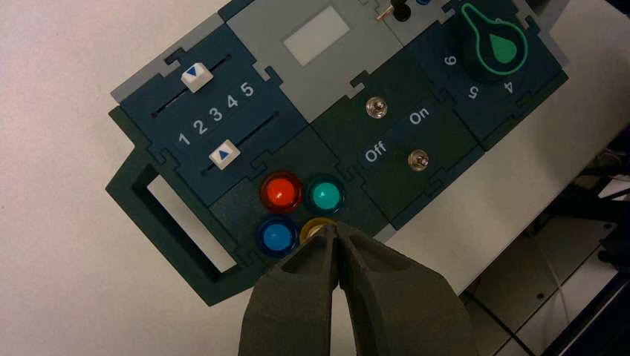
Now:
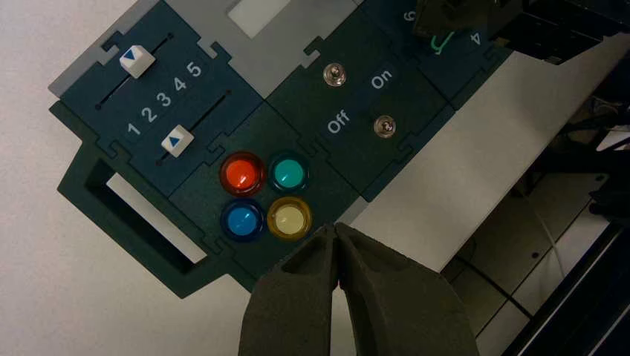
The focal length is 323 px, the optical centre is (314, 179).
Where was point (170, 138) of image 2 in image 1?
[220, 151]
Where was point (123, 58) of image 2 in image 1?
[186, 73]
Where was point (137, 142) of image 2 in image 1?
[186, 151]
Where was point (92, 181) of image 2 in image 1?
[139, 184]
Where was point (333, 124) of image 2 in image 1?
[370, 153]
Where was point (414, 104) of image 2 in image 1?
[447, 142]
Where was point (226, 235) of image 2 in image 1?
[259, 248]
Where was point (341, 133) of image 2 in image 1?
[377, 162]
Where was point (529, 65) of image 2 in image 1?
[550, 113]
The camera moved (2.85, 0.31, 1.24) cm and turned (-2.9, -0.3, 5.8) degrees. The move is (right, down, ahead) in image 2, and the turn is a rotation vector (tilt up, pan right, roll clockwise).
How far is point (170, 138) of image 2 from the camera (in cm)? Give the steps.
Same point in image 1: (220, 151)
Lens distortion: small
Without the rotation = (220, 151) rotated by (2.9, 0.3, -5.8) degrees = (218, 144)
Shift in x = 218 - 170 = 48 px
Pixels from centre = 218 - 314 = -96 px
Depth = (focal length * move right - pixels from centre * move ahead) / shift = (323 * 2.85 - (-96) * 1.24) / 48 = (920.55 - (-119.04)) / 48 = 1039.59 / 48 = 21.7 cm
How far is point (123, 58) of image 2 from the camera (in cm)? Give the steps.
Same point in image 1: (186, 73)
Lens distortion: small
Without the rotation = (186, 73) rotated by (2.9, 0.3, -5.8) degrees = (175, 69)
Shift in x = 175 - 123 = 52 px
Pixels from centre = 175 - 314 = -139 px
Depth = (focal length * move right - pixels from centre * move ahead) / shift = (323 * 2.85 - (-139) * 1.24) / 52 = (920.55 - (-172.36)) / 52 = 1092.91 / 52 = 21.0 cm
